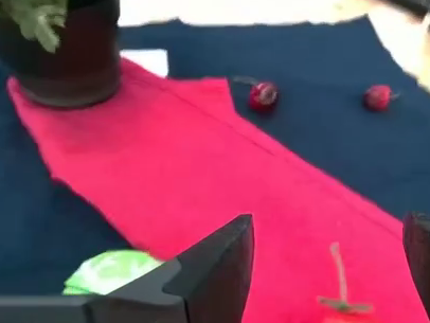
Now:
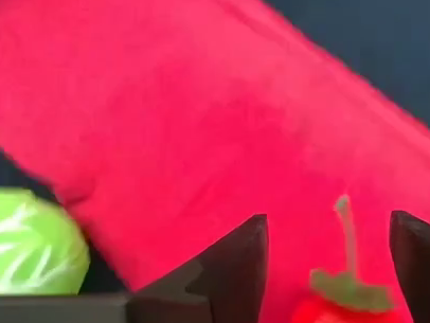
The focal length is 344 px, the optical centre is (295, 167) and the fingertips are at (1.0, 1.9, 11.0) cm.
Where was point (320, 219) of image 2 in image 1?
[319, 268]
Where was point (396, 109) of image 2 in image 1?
[361, 197]
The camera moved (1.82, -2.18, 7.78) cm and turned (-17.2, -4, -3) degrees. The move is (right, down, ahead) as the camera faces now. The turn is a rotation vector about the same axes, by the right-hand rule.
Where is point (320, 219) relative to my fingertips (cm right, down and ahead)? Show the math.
Match in image 1: (319, 268)
Lens distortion: small
Corrected for the turn = (319, 268) rotated by (17.2, 4, 3) degrees = (339, 164)
Disparity in y = 164 - 219 = -55 px
Pixels from centre = 164 - 167 = -3 px
Depth = (focal length · move down - pixels from centre · move ahead) / disparity = (344 · (-2.18) - (-3) · 7.78) / (-55) = (-749.92 - (-23.34)) / (-55) = -726.58 / (-55) = 13.2 cm
Right of the camera = (x - centre x) · depth / focal length = (320 - 295) · 13.2 / 344 = 1.0 cm
Down from the camera = (y - centre y) · depth / focal length = (219 - 167) · 13.2 / 344 = 2.0 cm
From the fingertips = (right, down, depth) - fingertips = (1.0, 2.0, 13.2) - (1.0, 1.9, 11.0) = (0.0, 0.1, 2.2) cm
Would closing now pinch that exact spot? no
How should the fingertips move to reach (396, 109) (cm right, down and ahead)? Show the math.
Match in image 1: (361, 197)
Lens distortion: small
Corrected for the turn = (361, 197) rotated by (17.2, 4, 3) degrees = (389, 96)
Disparity in y = 96 - 109 = -13 px
Pixels from centre = 96 - 167 = -71 px
Depth = (focal length · move down - pixels from centre · move ahead) / disparity = (344 · (-2.18) - (-71) · 7.78) / (-13) = (-749.92 - (-552.38)) / (-13) = -197.54 / (-13) = 15.2 cm
Right of the camera = (x - centre x) · depth / focal length = (396 - 295) · 15.2 / 344 = 4.5 cm
Down from the camera = (y - centre y) · depth / focal length = (109 - 167) · 15.2 / 344 = -2.6 cm
From the fingertips = (right, down, depth) - fingertips = (4.5, -2.6, 15.2) - (1.0, 1.9, 11.0) = (3.5, -4.5, 4.2) cm
Would closing now pinch that exact spot? no
